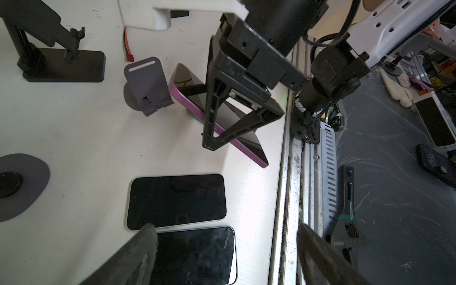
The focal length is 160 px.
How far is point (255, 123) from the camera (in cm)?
13.6
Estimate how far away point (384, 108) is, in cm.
48.1
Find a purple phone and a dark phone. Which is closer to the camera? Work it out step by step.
Purple phone: pixel (186, 91), depth ~ 14.3 cm
Dark phone: pixel (186, 199), depth ~ 25.3 cm
Compare the depths: 14.3 < 25.3
Answer: purple phone
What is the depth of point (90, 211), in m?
0.225
